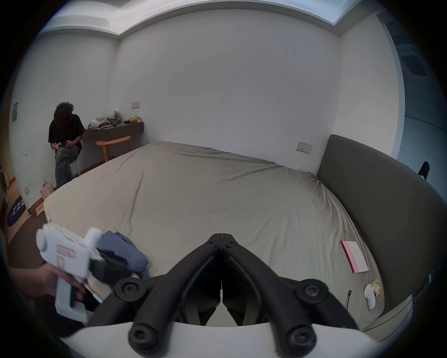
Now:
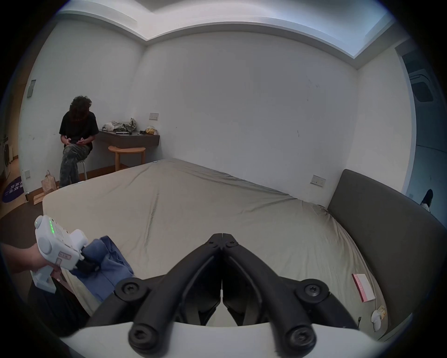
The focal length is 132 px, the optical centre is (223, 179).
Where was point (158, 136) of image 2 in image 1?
[142, 123]
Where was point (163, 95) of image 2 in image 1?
[141, 83]
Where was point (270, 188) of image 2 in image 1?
[255, 158]
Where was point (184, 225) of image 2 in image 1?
[164, 198]
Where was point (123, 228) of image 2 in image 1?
[111, 208]
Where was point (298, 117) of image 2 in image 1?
[276, 85]
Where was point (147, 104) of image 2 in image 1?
[128, 94]
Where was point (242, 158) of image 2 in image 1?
[223, 131]
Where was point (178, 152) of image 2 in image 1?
[162, 135]
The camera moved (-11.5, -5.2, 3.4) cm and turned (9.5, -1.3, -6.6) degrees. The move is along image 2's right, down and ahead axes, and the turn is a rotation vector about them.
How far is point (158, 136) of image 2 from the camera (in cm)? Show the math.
Same point in image 1: (142, 123)
Lens distortion: too large to triangulate
Estimated depth ≈ 156.1 cm
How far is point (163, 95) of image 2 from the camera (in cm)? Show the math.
Same point in image 1: (141, 83)
Lens distortion: too large to triangulate
Estimated depth ≈ 142.5 cm
